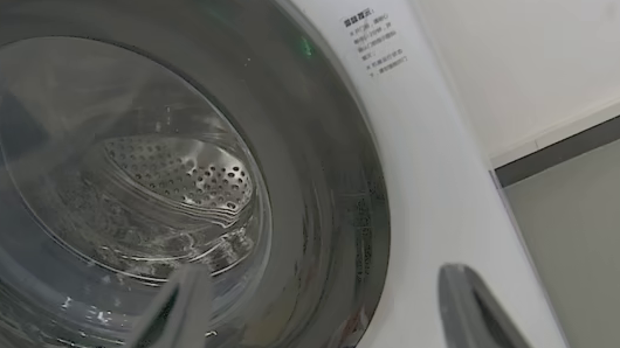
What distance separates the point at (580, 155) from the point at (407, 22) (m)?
Roughly 0.80 meters.
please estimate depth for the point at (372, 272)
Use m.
Roughly 0.46 meters.
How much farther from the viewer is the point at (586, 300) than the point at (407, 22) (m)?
Roughly 0.36 meters.
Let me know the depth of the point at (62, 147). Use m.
Roughly 0.53 meters.
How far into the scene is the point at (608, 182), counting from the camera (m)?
Roughly 0.97 meters.
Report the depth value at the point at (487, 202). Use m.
Roughly 0.47 meters.
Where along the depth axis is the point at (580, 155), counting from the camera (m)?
Roughly 1.08 meters.
